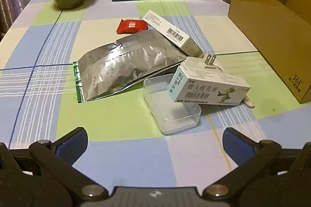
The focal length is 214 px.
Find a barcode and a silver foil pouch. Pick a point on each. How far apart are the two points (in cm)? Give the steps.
Barcode: pixel (172, 33), depth ~ 36.4 cm
Silver foil pouch: pixel (128, 65), depth ~ 32.6 cm
Difference in the image plane ~ 9.1 cm
Depth difference = 36.4 - 32.6 = 3.8 cm
Total distance = sqrt(difference in the image plane**2 + depth difference**2) = sqrt(9.1**2 + 3.8**2) = 9.9 cm
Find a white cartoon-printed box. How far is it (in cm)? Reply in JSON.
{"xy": [210, 89], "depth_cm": 27.0}
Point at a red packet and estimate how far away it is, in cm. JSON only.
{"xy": [131, 26], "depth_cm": 45.4}
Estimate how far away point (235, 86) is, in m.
0.28
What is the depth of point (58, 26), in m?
0.48
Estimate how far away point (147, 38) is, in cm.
34.9
